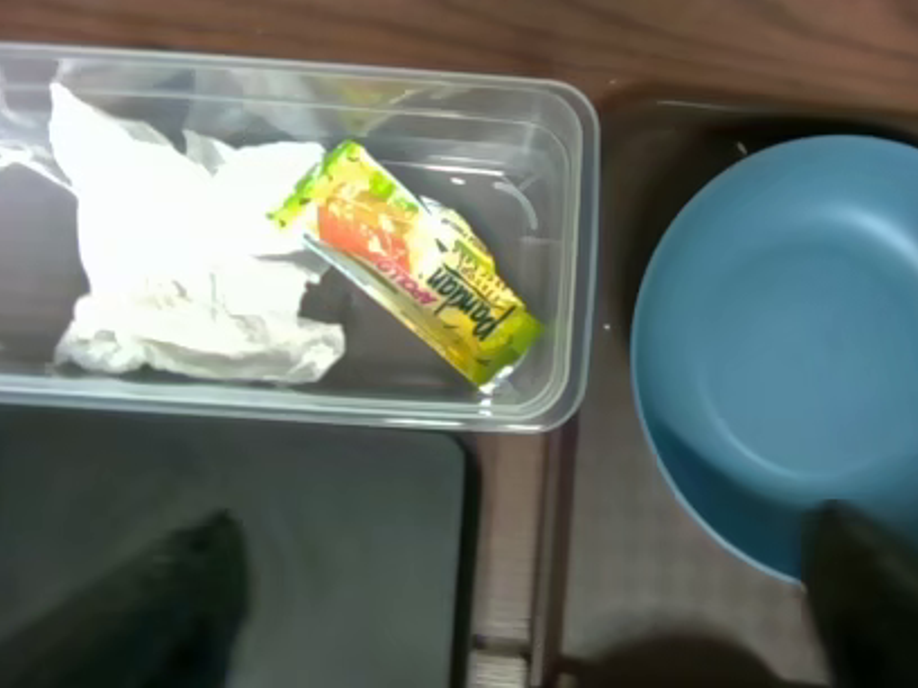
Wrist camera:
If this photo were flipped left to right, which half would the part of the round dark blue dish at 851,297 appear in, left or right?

Left

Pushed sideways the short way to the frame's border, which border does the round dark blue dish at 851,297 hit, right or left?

Right

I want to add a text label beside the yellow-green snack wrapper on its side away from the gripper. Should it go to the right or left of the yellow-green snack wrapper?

Left

